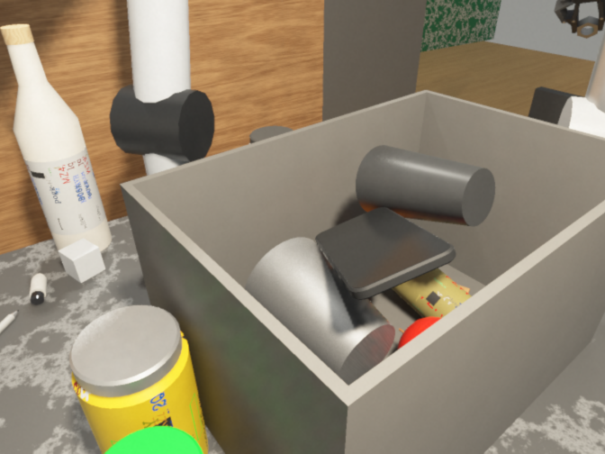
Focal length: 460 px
- the plug at [38, 289]-the jar at [136, 376] closer to camera: jar
- the nut at [587, 31] range from camera (mm): 853
- d(the plug at [38, 289], the nut at [587, 31]) (mm): 1001
- the point at [442, 227] or the point at [228, 113] in front: point at [442, 227]
- depth reading for the point at [419, 326] (mm): 435
